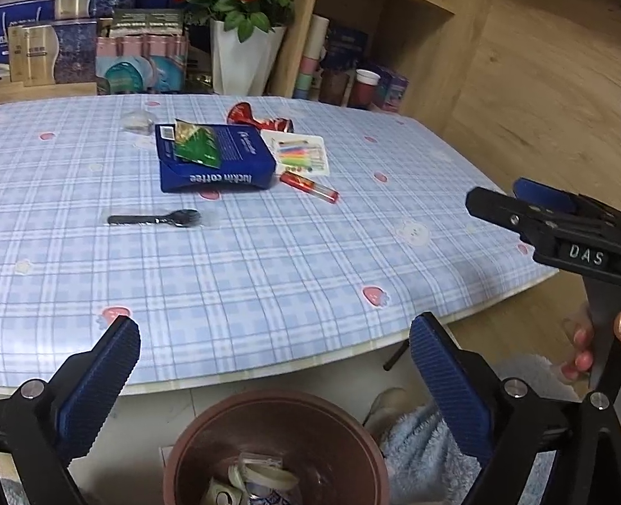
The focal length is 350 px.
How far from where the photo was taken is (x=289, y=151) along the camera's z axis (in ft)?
1.634

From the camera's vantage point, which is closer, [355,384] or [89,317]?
[89,317]

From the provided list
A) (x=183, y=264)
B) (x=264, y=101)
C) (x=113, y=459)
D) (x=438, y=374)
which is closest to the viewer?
(x=438, y=374)

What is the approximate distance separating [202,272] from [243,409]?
7.96 inches

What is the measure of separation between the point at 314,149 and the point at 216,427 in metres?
0.424

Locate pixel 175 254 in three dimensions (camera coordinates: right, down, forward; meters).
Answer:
(-0.134, 0.004, 0.328)

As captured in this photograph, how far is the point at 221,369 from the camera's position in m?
0.274

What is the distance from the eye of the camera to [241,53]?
0.646 meters

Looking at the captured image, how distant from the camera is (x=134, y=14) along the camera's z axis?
608mm

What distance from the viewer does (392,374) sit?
875 millimetres

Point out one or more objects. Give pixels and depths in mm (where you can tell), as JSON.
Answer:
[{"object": "red tube", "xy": [307, 186], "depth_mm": 472}, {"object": "blue coffee box", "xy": [217, 168], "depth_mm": 388}, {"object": "green packet", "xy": [193, 142], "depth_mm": 382}, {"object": "crushed red can", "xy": [257, 117]}, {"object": "black spoon", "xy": [157, 218], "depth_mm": 352}, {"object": "brown bin", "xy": [184, 451], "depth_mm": 328}]

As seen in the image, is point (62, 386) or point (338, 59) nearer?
point (62, 386)

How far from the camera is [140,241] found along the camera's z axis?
32.5cm

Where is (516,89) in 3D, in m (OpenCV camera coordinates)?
(0.560, -0.406, 0.727)

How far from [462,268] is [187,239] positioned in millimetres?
352

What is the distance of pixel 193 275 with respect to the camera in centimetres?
31.7

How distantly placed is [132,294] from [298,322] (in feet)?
0.501

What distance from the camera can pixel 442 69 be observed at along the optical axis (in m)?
0.823
